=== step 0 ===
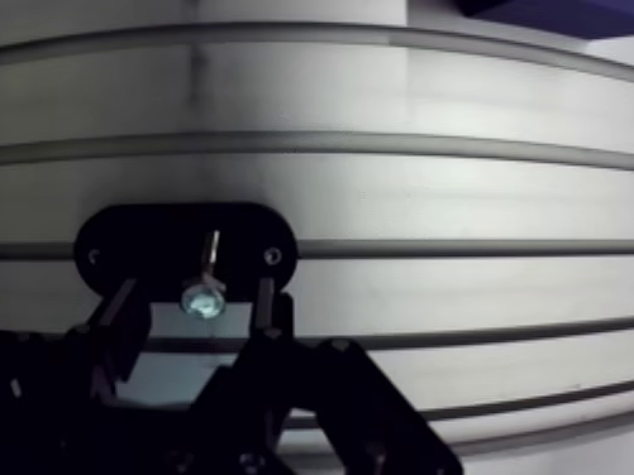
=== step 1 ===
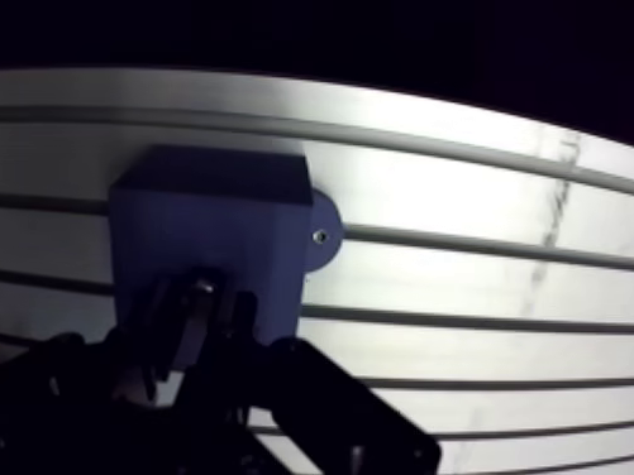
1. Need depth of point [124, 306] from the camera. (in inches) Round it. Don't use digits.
seven inches
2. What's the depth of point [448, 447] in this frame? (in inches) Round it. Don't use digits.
thirteen inches
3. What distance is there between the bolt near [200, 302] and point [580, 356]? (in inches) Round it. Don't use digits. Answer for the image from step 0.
nine inches
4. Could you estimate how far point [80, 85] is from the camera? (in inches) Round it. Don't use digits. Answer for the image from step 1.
eight inches
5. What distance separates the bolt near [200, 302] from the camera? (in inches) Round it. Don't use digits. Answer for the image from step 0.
seven inches
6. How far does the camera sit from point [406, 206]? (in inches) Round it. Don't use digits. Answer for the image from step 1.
ten inches
